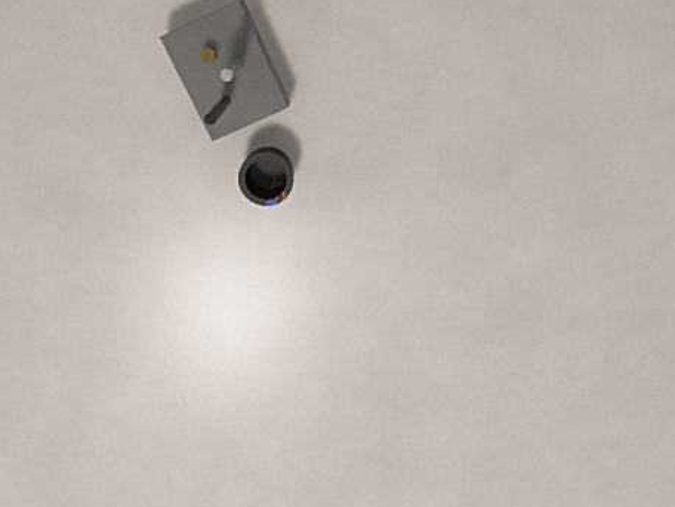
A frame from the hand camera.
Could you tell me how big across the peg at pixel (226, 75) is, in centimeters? 0.6 centimetres.
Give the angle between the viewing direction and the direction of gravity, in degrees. 21°.
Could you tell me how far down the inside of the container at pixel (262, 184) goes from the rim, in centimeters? 2.1 centimetres.
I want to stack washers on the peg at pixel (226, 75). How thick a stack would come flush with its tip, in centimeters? 5.3 centimetres.
